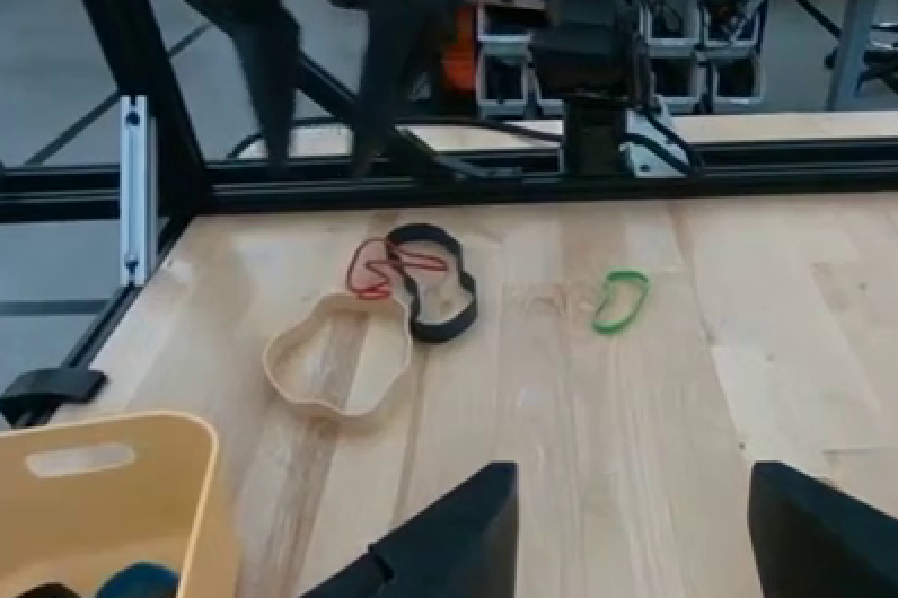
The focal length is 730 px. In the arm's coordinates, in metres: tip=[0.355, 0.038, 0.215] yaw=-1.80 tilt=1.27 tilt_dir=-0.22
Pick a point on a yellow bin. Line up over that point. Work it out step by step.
Yellow bin: at (23, 508)
Going straight down, the gripper lands: below the picture
Gap right in the picture: about -0.270 m
Gap up in the picture: about 0.150 m
Picture right, in the arm's axes = (cos(yaw), sin(yaw)) = (cos(-1.80), sin(-1.80)) = (-0.227, -0.974)
Picture up, in the arm's axes = (-sin(yaw), cos(yaw)) = (0.974, -0.227)
Move = gap right * picture right + gap up * picture up = -0.270 * (-0.227, -0.974) + 0.150 * (0.974, -0.227) = (0.207, 0.229) m
Goal = tip + move = (0.355, 0.038) + (0.207, 0.229) = (0.562, 0.267) m
Distance to move = sqrt(0.207^2 + 0.229^2) = 0.309 m
Already lined up (within 0.02 m)? 0.309 >= 0.02, so no
